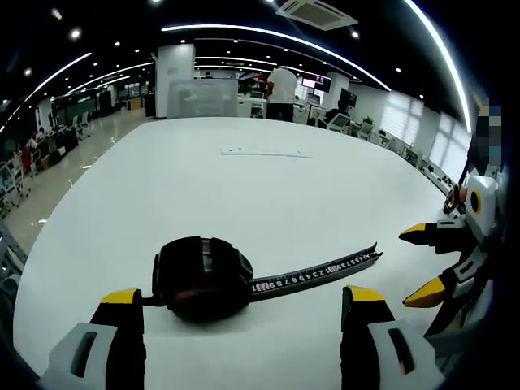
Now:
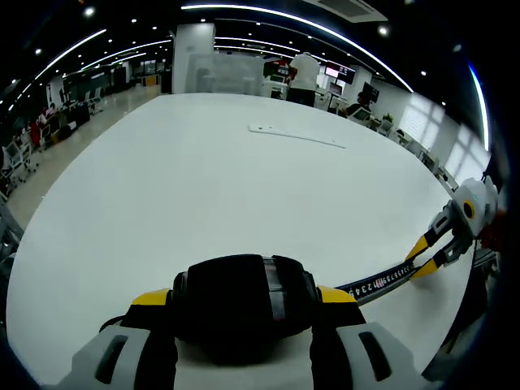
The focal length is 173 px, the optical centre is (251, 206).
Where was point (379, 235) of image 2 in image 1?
[335, 231]
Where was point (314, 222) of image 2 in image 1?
[271, 224]
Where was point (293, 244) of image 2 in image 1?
[251, 242]
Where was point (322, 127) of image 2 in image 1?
[292, 141]
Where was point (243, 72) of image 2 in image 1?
[222, 93]
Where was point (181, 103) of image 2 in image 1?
[162, 131]
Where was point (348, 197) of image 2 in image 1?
[306, 202]
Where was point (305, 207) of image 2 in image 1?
[263, 213]
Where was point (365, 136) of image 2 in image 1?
[337, 143]
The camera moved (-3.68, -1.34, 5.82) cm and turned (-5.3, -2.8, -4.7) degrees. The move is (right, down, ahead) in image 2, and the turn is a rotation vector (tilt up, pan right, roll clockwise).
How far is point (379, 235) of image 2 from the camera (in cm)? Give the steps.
In image 1: (335, 231)
Lens distortion: too large to triangulate
Depth ≈ 19.8 cm
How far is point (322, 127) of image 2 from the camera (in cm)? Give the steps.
In image 1: (292, 141)
Lens distortion: too large to triangulate
Depth ≈ 49.1 cm
